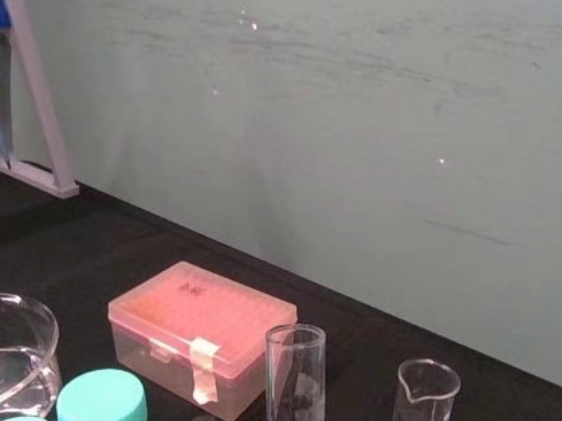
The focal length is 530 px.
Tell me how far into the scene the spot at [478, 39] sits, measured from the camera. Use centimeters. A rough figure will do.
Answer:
63 centimeters or so.
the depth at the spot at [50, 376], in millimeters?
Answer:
240 millimeters from the camera.
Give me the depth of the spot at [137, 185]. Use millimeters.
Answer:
That's 1138 millimeters.
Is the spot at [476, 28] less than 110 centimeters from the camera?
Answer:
Yes
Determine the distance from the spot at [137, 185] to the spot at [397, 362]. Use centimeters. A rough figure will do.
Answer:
About 84 centimeters apart.
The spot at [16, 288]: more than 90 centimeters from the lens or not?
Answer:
No
